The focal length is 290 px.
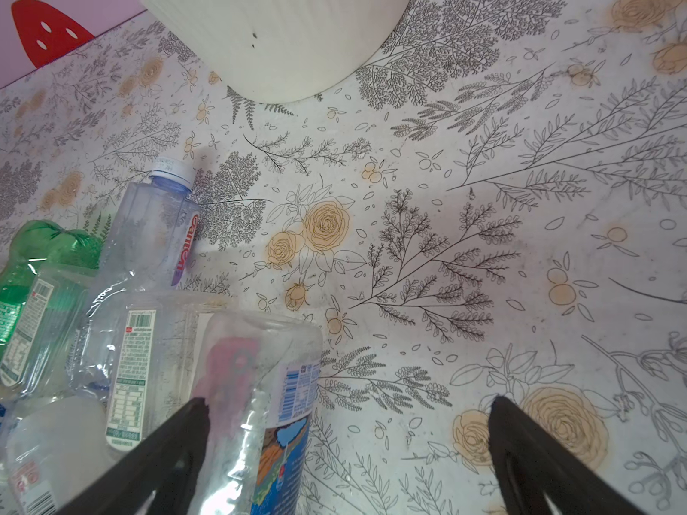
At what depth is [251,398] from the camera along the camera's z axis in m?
0.149

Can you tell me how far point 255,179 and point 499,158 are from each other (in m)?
0.197

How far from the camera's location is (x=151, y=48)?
37.2cm

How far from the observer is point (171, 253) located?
0.796 feet

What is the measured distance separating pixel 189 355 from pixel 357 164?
17.4 cm

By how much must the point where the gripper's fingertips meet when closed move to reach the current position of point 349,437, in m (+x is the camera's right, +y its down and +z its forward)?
(0.003, 0.059, 0.091)

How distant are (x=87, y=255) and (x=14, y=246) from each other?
5.1 cm

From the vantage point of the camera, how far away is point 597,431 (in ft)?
0.470

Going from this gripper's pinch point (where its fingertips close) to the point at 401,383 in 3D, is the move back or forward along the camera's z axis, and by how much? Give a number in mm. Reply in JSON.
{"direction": "forward", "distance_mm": 86}

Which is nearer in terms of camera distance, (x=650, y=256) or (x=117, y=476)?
(x=117, y=476)

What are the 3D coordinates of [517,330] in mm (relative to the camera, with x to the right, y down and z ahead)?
(100, 39, 164)

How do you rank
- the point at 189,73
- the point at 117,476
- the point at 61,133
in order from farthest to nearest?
the point at 61,133 > the point at 189,73 > the point at 117,476

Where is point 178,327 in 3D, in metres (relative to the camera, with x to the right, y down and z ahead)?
(-0.107, 0.042, 0.192)

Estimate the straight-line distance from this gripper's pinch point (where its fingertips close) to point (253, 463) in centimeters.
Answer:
8.1

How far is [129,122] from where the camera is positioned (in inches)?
13.95

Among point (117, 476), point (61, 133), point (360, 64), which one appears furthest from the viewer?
point (61, 133)

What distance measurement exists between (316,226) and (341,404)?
120 millimetres

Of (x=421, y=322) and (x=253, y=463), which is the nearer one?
(x=253, y=463)

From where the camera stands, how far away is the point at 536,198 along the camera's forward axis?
174 millimetres

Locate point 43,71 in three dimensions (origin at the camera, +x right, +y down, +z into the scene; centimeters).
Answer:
(-48.9, -28.4, 47.4)

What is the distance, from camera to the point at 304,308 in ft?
0.711

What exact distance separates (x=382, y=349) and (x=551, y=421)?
95mm

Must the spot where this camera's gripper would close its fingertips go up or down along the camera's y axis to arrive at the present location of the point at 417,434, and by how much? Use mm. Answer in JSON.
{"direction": "down", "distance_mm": 50}

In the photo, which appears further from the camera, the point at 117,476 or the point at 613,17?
the point at 613,17

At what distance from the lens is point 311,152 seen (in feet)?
0.802

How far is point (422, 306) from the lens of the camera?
0.186m

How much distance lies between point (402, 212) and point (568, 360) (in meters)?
0.124
